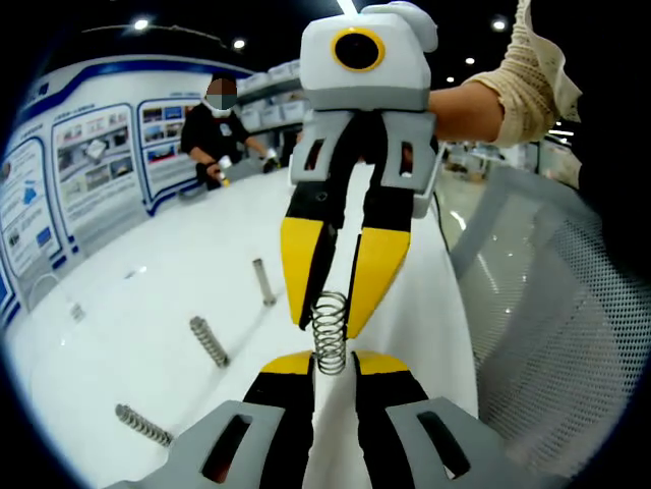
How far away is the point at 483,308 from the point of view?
209 mm

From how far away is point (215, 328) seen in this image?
0.206 m

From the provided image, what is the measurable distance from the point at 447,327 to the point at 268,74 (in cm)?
295.3

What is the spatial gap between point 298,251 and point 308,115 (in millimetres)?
93

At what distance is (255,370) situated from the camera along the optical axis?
0.161m

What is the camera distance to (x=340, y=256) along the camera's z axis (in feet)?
1.066

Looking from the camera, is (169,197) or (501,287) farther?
(169,197)

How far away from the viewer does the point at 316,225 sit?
91mm

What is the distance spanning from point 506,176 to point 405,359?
0.881 feet

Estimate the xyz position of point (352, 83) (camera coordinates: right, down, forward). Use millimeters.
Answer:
(13, -91, 93)

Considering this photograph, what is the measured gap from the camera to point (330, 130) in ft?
0.372

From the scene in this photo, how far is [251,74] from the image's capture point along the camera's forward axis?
258.9cm

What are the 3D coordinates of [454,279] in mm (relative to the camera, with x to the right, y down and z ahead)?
(160, 38, 244)

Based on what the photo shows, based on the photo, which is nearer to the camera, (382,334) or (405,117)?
(405,117)

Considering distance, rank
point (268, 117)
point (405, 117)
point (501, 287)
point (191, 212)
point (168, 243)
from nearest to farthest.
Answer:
point (405, 117)
point (501, 287)
point (168, 243)
point (191, 212)
point (268, 117)

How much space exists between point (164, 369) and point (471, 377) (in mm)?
288

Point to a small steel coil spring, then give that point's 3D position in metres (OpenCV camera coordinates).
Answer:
(328,332), at (-0.001, 0.035, 0.088)

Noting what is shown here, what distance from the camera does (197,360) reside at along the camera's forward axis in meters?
0.165
